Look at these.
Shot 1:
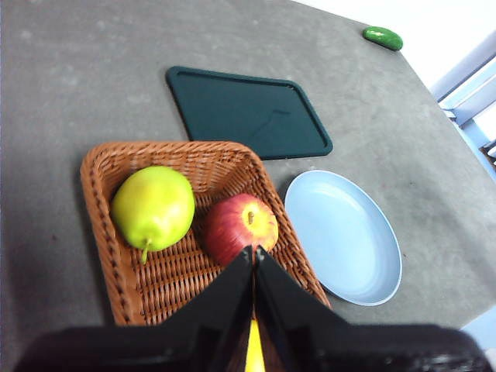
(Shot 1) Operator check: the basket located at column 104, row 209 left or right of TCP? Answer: The answer is left.
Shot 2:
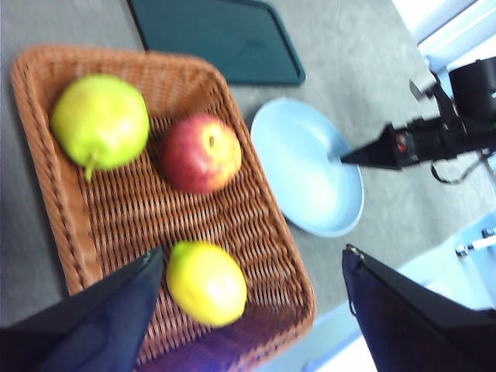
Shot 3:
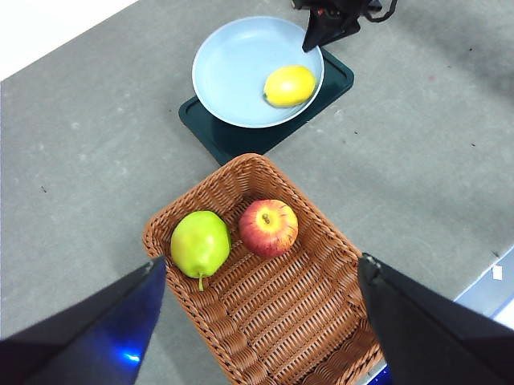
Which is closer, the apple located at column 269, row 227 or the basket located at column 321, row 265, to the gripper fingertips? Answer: The apple.
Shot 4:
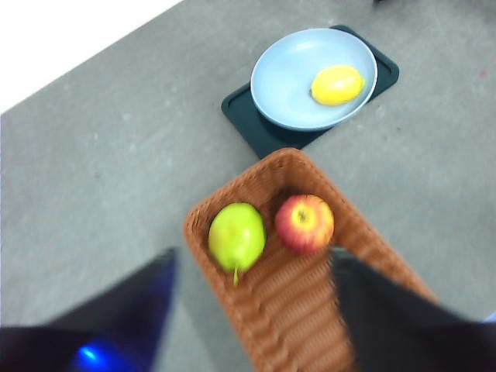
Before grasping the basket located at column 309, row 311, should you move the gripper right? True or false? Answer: True.
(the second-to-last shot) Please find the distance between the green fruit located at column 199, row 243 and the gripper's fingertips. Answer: Close to 0.313 meters.
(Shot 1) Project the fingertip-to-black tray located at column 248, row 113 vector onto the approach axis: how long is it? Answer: Approx. 0.447 meters.
